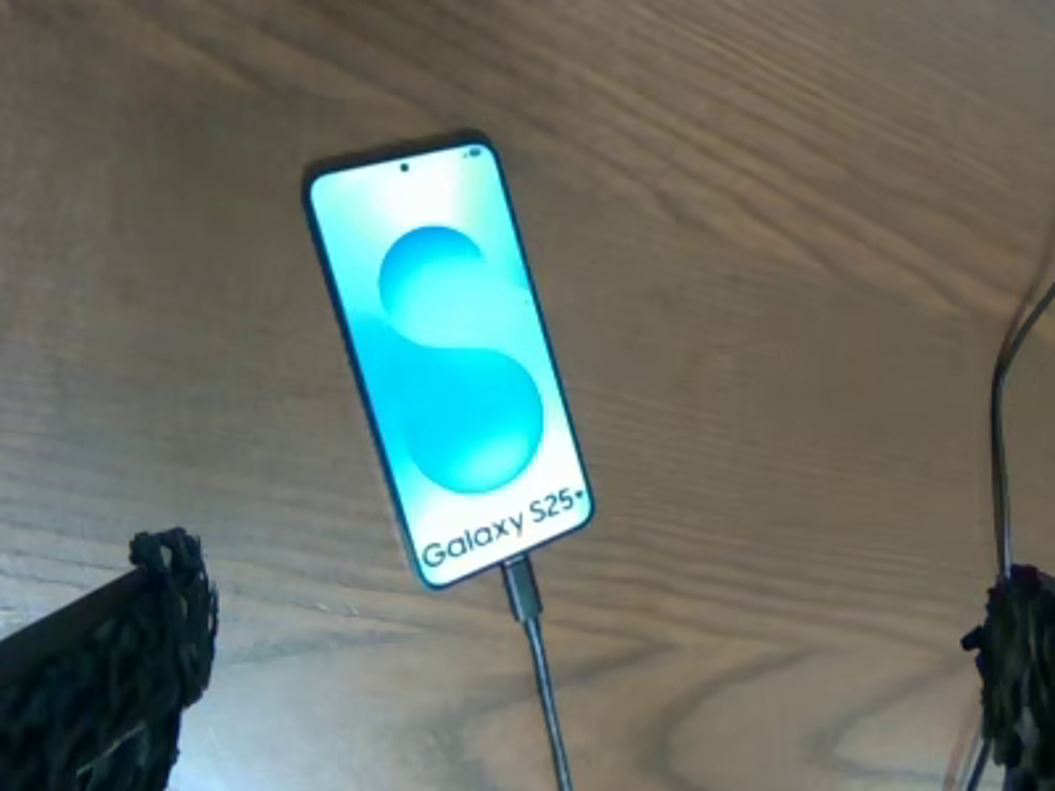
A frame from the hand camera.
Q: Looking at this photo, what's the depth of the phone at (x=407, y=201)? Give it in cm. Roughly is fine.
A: 31 centimeters.
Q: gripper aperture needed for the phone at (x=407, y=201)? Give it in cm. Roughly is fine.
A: 7 centimeters.
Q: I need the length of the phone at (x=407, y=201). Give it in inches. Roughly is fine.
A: 6 inches.
